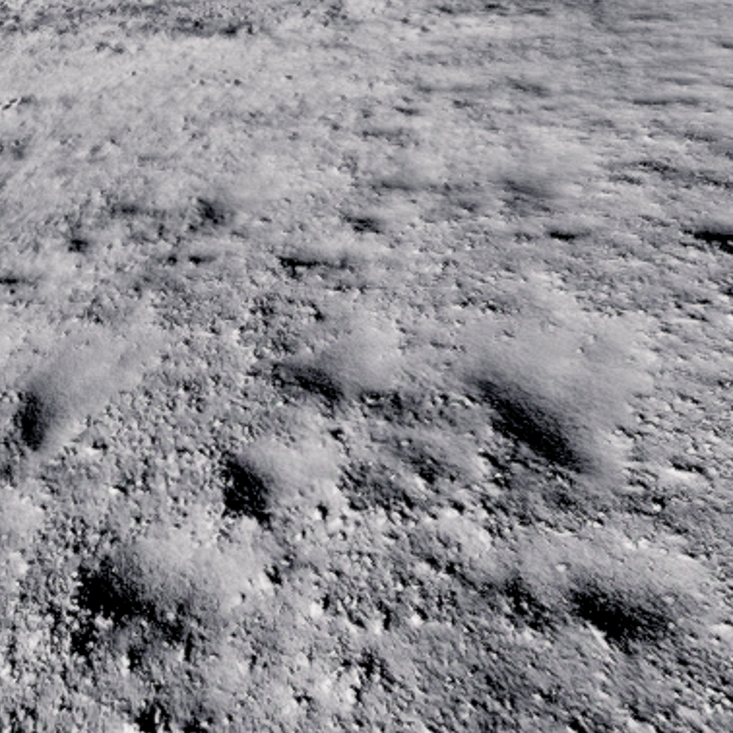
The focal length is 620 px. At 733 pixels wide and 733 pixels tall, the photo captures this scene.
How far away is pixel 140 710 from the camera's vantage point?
3.11 m

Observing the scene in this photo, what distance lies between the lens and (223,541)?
3.89 metres

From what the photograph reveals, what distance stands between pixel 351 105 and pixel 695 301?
8.11 meters

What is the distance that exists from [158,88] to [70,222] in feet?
23.2

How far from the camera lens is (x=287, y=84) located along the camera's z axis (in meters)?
13.0

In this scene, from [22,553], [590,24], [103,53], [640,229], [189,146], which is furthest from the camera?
[103,53]

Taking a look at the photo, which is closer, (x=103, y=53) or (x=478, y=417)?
(x=478, y=417)

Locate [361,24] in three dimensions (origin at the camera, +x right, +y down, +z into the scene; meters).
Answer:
(-0.17, -8.94, 15.83)

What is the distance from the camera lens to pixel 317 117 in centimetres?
1110

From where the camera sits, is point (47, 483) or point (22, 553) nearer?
point (22, 553)

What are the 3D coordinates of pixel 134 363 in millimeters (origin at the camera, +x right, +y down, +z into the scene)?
(-2189, -36, 5697)

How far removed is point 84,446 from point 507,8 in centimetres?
1453

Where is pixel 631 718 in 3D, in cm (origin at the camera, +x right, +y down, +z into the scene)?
(111, 149, 278)

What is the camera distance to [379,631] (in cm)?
326

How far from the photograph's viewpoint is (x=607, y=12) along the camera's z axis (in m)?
13.1

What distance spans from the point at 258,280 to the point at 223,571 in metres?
3.66

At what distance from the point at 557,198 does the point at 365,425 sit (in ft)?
13.2

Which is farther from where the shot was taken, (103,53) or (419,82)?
(103,53)

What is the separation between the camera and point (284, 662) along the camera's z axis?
126 inches

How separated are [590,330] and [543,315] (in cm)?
42

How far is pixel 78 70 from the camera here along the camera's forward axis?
17.4 metres

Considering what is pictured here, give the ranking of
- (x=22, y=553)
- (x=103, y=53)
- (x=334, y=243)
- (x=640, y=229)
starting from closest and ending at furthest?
(x=22, y=553) < (x=640, y=229) < (x=334, y=243) < (x=103, y=53)

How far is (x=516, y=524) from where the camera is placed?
3.66 metres
